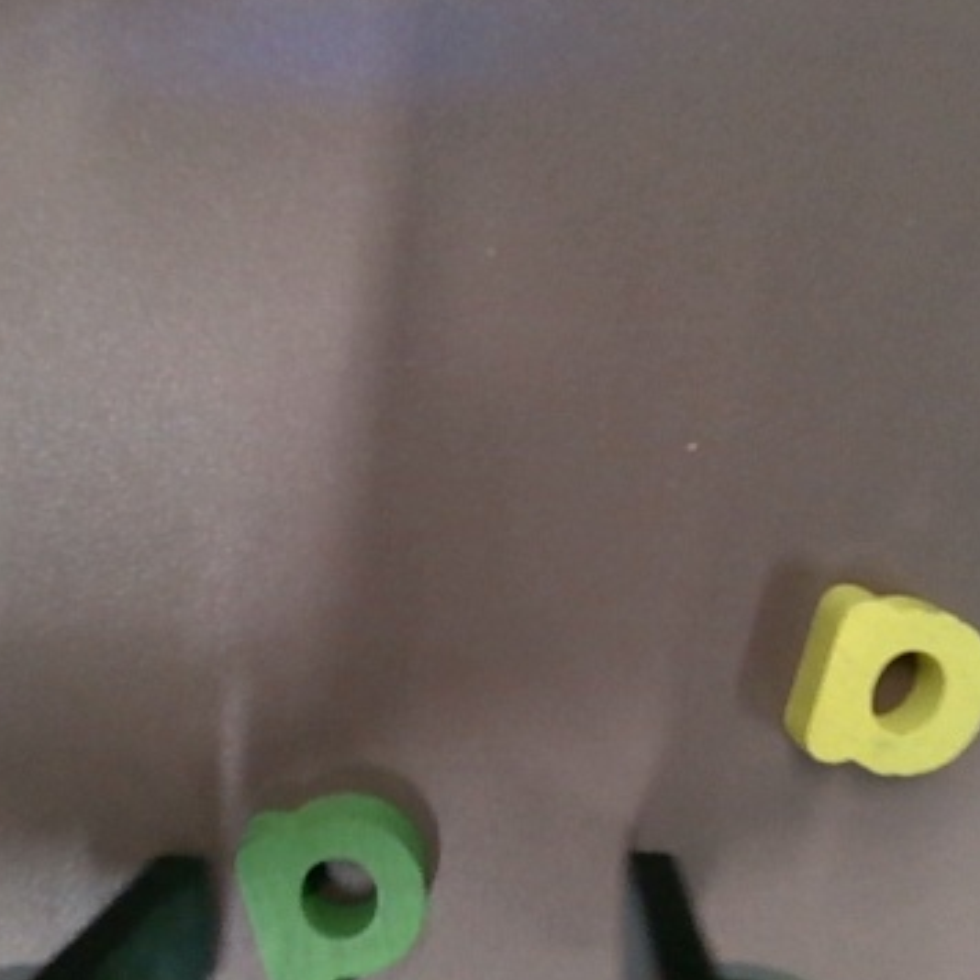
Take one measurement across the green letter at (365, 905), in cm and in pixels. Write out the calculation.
True size ≈ 2.5 cm
Edges: (253, 939), (427, 887)
Apparent size = √((427 - 253)² + (939 - 887)²) = 182 px
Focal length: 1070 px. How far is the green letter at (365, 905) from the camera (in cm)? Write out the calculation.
Distance from the camera = focal length · true size / apparent size = 1070 · 2.5 / 182 = 14.7 cm
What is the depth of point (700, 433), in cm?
14.2
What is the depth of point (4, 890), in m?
0.15
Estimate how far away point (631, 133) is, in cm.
13.4
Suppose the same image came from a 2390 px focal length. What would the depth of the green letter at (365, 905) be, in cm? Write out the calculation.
Distance from the camera = focal length · true size / apparent size = 2390 · 2.5 / 182 = 32.8 cm
